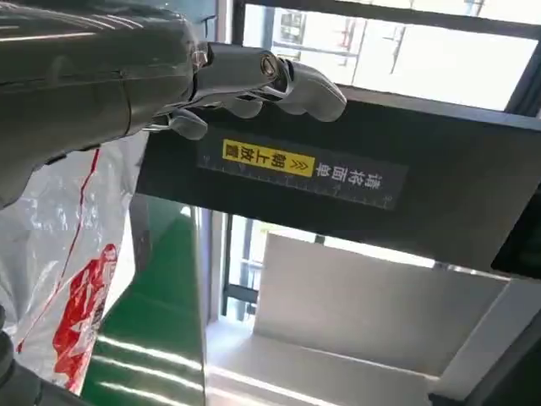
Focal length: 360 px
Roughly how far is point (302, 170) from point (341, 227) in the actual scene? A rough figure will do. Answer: 7 cm
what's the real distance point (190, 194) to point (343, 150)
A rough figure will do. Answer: 16 cm
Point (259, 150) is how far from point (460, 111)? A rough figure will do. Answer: 17 cm
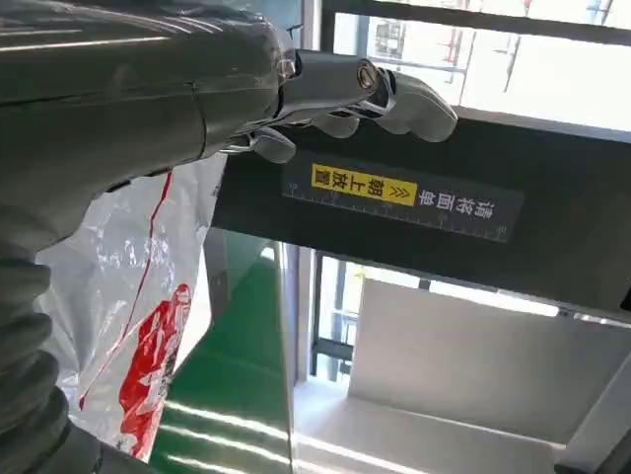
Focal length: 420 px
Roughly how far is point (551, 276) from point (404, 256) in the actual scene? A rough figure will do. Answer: 12 cm
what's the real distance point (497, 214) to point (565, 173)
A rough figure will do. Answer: 5 cm
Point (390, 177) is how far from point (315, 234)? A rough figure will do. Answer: 9 cm
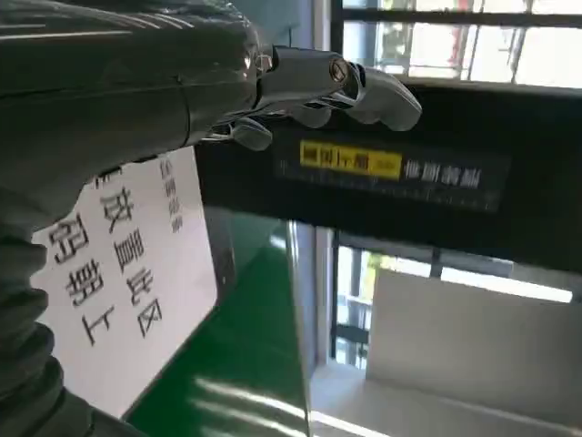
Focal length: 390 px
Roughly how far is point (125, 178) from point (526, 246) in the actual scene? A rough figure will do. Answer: 31 cm
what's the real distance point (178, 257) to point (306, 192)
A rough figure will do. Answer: 15 cm
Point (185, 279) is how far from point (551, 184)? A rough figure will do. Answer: 34 cm
